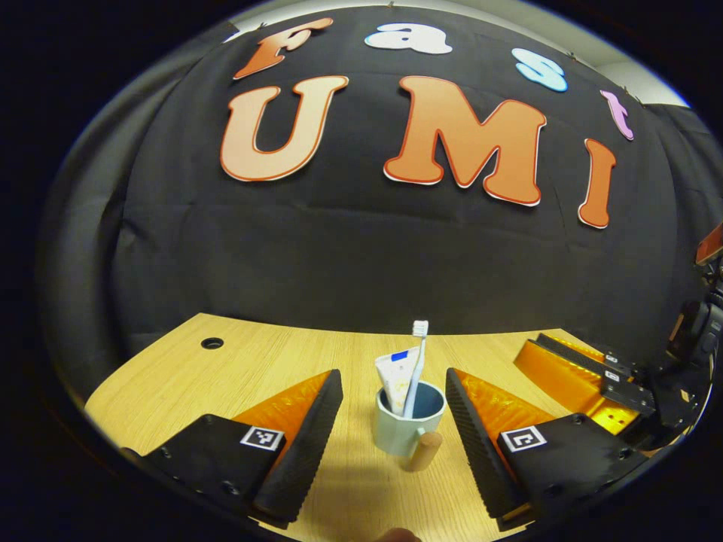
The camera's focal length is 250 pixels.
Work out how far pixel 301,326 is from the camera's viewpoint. about 0.229 m
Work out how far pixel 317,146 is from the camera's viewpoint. about 0.168 m
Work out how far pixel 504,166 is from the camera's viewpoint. about 0.167 m
